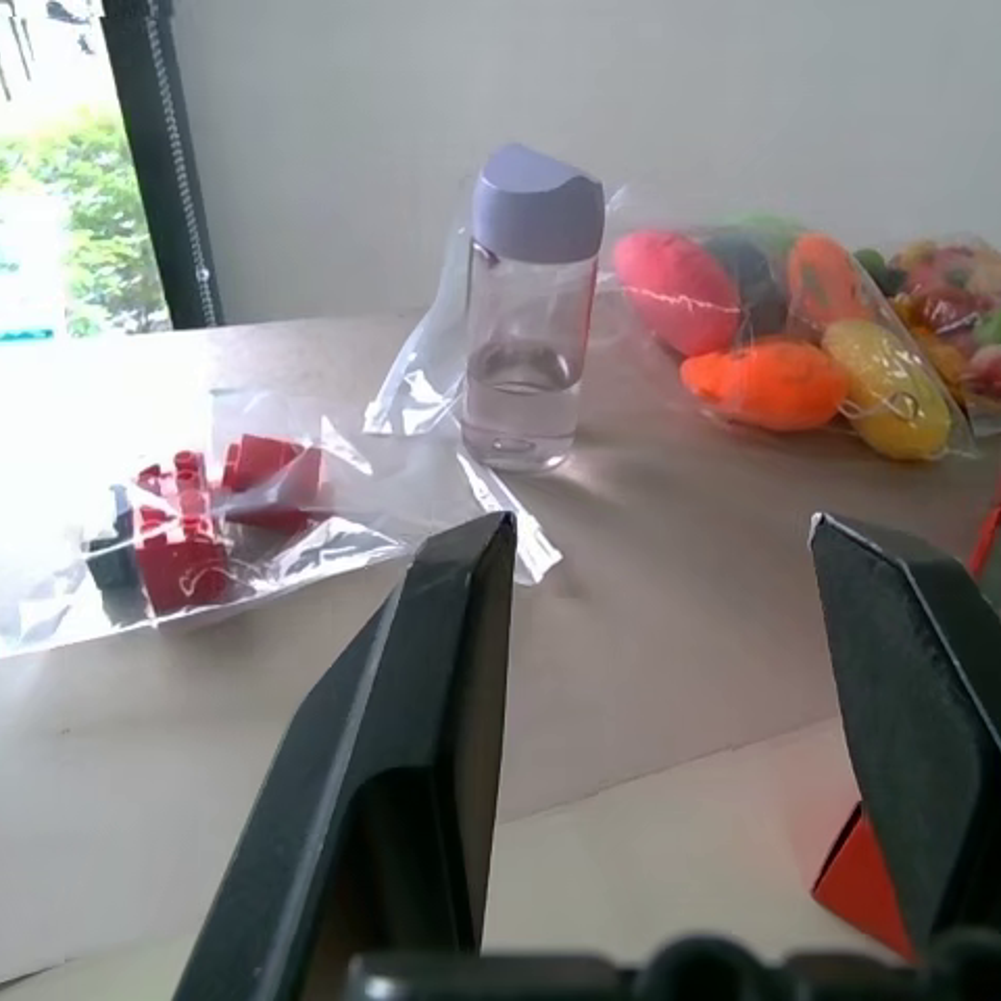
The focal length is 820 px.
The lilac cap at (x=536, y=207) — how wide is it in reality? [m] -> 0.052 m
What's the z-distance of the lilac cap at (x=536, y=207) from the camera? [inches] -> 12.4 in
